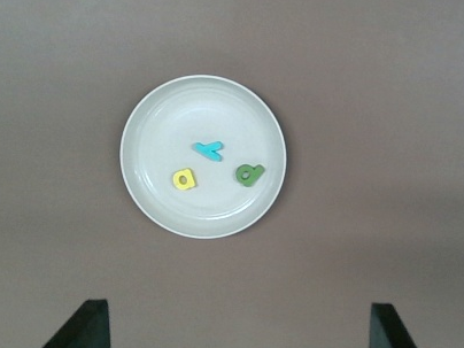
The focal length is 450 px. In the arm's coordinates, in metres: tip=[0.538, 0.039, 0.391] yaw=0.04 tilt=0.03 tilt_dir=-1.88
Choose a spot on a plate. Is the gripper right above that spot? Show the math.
Plate: pixel (202, 152)
Spot straight below the gripper: (263, 155)
Error right in the image ~ -0.075 m
Error up in the image ~ 0.005 m
Image right, in the arm's axes = (cos(yaw), sin(yaw)) = (cos(0.04), sin(0.04)) = (0.999, 0.040)
Image up, in the arm's axes = (-sin(yaw), cos(yaw)) = (-0.040, 0.999)
Move = error right * image right + error up * image up = -0.075 * (0.999, 0.040) + 0.005 * (-0.040, 0.999) = (-0.075, 0.002) m
Target = tip + move = (0.538, 0.039) + (-0.075, 0.002) = (0.463, 0.041) m
Length of the move = sqrt((-0.075)**2 + 0.002**2) = 0.075 m
Lined up (within 0.02 m)? 0.075 >= 0.02, so no
